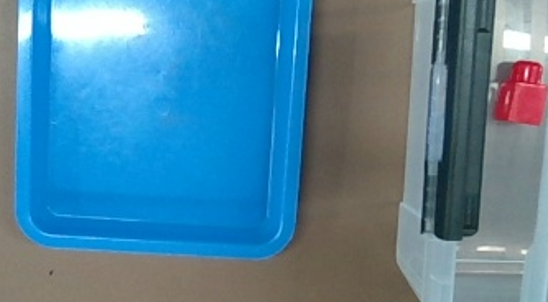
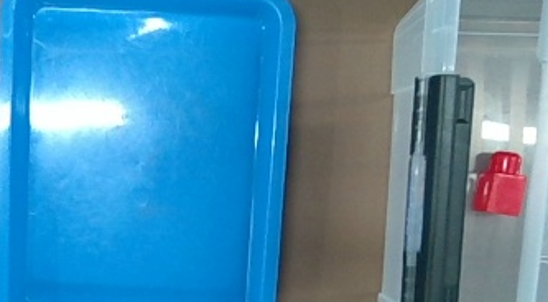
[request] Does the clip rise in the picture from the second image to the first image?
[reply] yes
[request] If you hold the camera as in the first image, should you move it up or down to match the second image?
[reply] up
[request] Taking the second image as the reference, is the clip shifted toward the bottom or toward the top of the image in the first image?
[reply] toward the top
